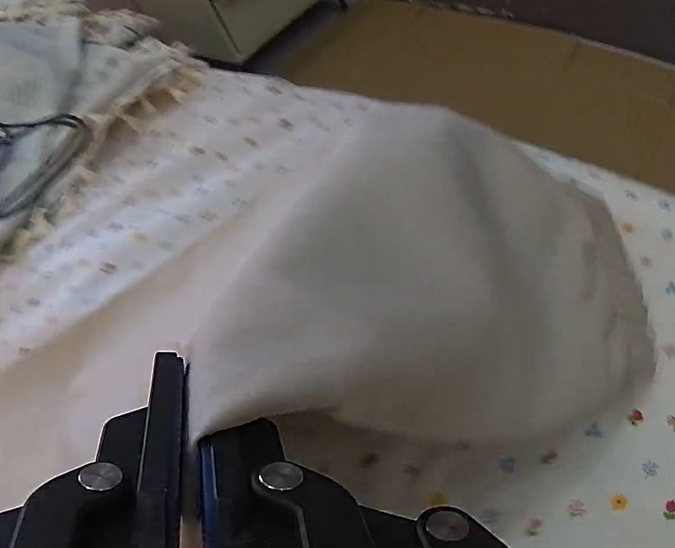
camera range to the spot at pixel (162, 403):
9.8 centimeters
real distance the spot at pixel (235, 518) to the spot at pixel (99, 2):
139.9 centimeters
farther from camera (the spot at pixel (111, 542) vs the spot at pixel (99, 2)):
the spot at pixel (99, 2)
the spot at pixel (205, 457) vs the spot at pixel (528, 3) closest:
the spot at pixel (205, 457)
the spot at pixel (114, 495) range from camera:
7.3 centimeters
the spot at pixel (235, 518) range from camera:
7.6 centimeters
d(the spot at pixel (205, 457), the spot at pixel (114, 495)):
1.9 centimeters
